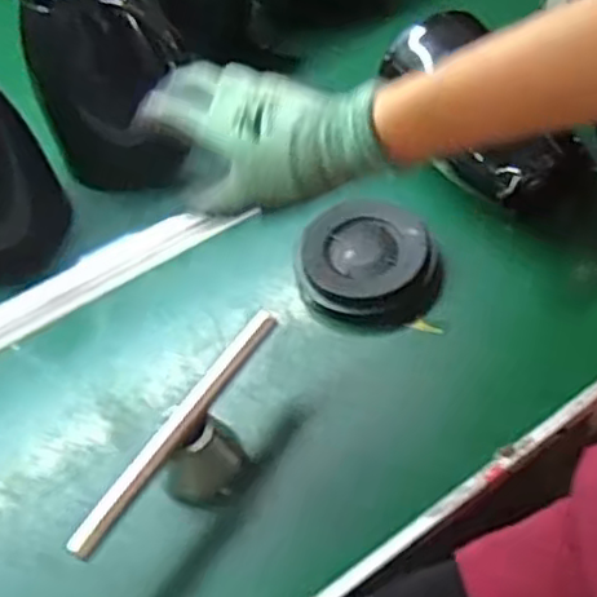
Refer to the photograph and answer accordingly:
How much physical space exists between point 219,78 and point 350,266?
0.807 ft

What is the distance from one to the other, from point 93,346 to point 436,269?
0.974 ft

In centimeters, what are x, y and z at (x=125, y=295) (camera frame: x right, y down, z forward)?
(-14.7, -0.7, 75.8)

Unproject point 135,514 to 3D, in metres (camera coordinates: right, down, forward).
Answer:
(-0.113, 0.150, 0.645)

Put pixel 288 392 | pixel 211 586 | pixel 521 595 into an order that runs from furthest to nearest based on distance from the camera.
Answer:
pixel 288 392 > pixel 211 586 > pixel 521 595

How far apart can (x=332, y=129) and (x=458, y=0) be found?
0.641 metres

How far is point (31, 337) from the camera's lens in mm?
755

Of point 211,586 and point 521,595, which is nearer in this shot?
point 521,595

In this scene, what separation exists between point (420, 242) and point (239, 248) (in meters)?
0.162

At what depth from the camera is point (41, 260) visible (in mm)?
835

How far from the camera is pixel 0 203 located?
0.779m

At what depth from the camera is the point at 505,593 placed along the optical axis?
19.96 inches

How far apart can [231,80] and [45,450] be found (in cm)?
33.4

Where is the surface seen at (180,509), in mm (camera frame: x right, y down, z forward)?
(-81, 148, 644)

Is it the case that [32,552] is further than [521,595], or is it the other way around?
[32,552]

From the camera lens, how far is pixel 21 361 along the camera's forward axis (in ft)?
2.432

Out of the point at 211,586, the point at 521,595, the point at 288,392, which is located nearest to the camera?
the point at 521,595

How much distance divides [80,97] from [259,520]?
43.8 cm

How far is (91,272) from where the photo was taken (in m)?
0.775

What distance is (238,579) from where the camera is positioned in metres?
0.622

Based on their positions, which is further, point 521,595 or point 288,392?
point 288,392

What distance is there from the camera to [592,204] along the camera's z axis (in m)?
0.727

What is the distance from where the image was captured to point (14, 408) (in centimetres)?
71.3
